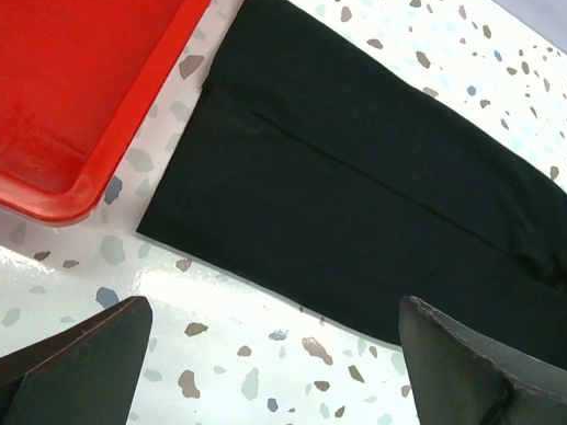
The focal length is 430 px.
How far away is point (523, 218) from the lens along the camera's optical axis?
446mm

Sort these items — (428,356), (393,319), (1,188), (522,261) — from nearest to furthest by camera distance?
1. (428,356)
2. (1,188)
3. (393,319)
4. (522,261)

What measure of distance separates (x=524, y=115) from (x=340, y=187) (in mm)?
298

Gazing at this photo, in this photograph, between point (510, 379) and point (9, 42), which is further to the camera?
point (9, 42)

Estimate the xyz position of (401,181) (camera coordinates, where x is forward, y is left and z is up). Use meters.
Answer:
(0.392, -0.109, 0.029)

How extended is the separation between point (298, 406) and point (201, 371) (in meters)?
0.077

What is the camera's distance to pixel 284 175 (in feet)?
1.121

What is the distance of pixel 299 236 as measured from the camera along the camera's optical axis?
1.094 feet

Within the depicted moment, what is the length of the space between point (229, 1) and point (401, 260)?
10.41 inches

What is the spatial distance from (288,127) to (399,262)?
14.9 centimetres

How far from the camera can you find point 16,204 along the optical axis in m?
0.195

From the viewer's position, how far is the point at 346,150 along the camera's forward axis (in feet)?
1.227

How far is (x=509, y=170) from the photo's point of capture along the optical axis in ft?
1.476

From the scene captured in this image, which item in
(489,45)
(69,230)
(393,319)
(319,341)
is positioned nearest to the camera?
(69,230)

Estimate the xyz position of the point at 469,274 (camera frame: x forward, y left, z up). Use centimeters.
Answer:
(39.8, -17.8, -5.9)

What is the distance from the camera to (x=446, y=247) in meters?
0.395

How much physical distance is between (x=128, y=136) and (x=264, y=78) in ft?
0.535

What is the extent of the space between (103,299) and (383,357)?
8.50 inches

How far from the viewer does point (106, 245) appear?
0.276 m

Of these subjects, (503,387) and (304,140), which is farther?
(304,140)

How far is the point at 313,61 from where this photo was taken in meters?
0.382

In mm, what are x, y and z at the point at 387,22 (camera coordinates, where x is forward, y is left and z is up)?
(445, -107, 195)

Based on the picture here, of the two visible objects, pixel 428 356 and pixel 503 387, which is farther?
pixel 428 356
